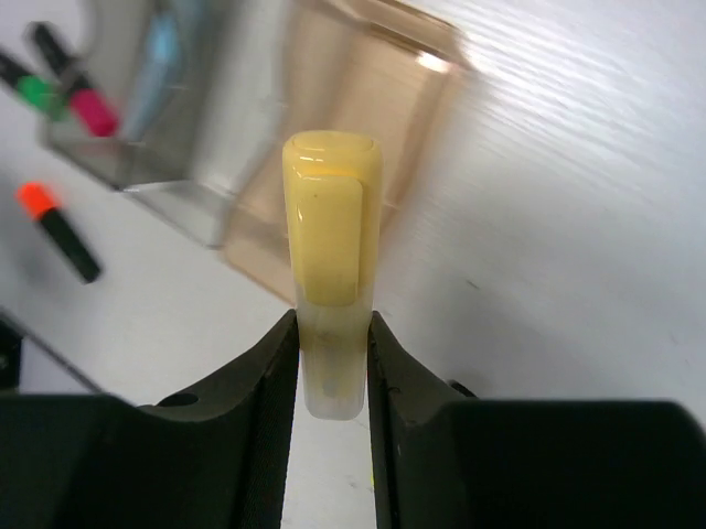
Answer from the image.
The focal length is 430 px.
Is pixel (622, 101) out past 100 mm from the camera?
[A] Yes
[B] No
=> [A]
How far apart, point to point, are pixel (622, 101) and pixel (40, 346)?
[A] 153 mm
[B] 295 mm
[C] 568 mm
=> [C]
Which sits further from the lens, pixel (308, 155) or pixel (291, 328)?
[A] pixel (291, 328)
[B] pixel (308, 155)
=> [A]
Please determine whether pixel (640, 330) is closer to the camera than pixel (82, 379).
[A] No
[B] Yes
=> [B]
